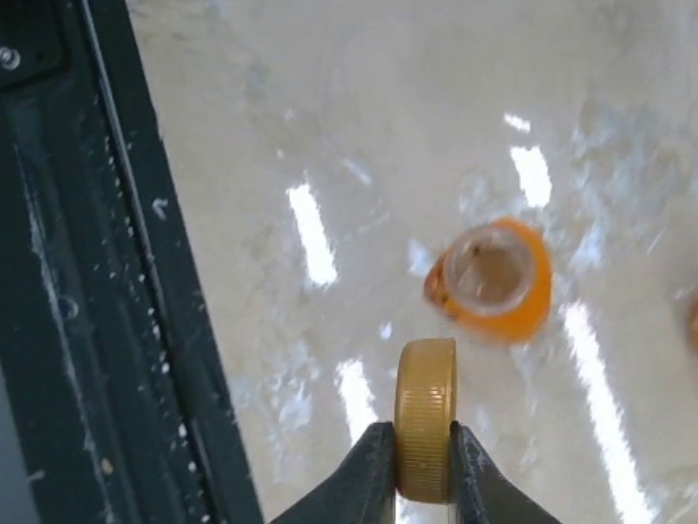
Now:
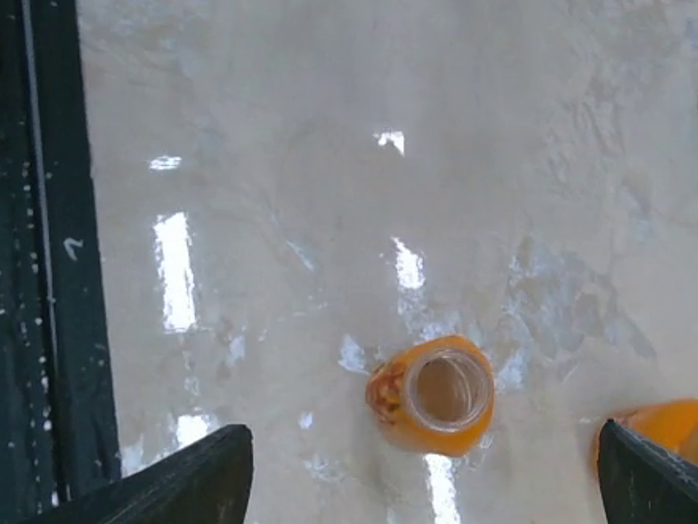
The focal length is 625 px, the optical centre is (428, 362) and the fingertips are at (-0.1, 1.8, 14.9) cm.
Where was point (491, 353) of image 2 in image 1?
[564, 234]
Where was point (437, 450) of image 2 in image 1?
[507, 338]
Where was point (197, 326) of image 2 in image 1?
[273, 259]
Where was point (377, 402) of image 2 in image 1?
[432, 298]
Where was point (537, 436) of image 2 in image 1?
[625, 313]
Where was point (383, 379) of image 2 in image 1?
[434, 273]
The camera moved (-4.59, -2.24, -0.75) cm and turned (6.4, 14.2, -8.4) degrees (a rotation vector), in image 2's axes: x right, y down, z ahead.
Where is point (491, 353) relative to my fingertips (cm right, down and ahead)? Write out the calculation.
In image 1: (564, 234)
Lens distortion: small
Corrected for the turn = (564, 234) rotated by (-6.4, -14.2, 8.4) degrees = (418, 317)
Parallax in x = 418 - 491 = -73 px
Pixels from centre = 418 - 428 = -10 px
Depth = (focal length · move right - pixels from centre · move ahead) / parallax = (625 · (-4.59) - (-10) · (-0.75)) / (-73) = (-2868.75 - 7.5) / (-73) = -2876.25 / (-73) = 39.4 cm
Right of the camera = (x - centre x) · depth / focal length = (491 - 428) · 39.4 / 625 = 4.0 cm
Down from the camera = (y - centre y) · depth / focal length = (353 - 362) · 39.4 / 625 = -0.6 cm
Offset = (right, down, depth) - fingertips = (4.0, -0.6, 39.4) - (-0.1, 1.8, 14.9) = (4.1, -2.4, 24.5) cm
If I closed now, would that point be between the fingertips? no
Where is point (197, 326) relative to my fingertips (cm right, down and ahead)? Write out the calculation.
In image 1: (273, 259)
Lens distortion: small
Corrected for the turn = (273, 259) rotated by (-6.4, -14.2, 8.4) degrees = (112, 288)
Parallax in x = 112 - 197 = -85 px
Pixels from centre = 112 - 428 = -316 px
Depth = (focal length · move right - pixels from centre · move ahead) / parallax = (625 · (-4.59) - (-316) · (-0.75)) / (-85) = (-2868.75 - 237) / (-85) = -3105.75 / (-85) = 36.5 cm
Right of the camera ≈ -13.7 cm
Down from the camera ≈ -2.1 cm
Offset = (right, down, depth) - fingertips = (-13.7, -2.1, 36.5) - (-0.1, 1.8, 14.9) = (-13.6, -3.9, 21.6) cm
If I closed now, would that point be between the fingertips? no
